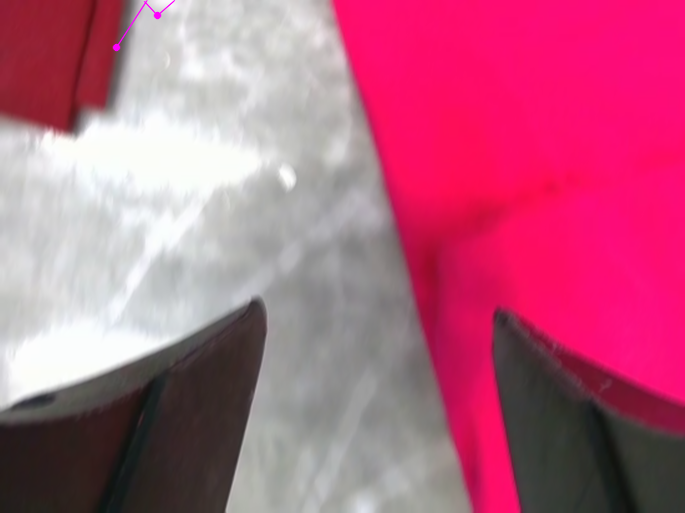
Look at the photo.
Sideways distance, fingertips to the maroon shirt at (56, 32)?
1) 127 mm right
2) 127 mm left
2
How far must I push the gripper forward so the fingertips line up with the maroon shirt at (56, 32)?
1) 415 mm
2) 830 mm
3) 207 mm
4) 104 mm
4
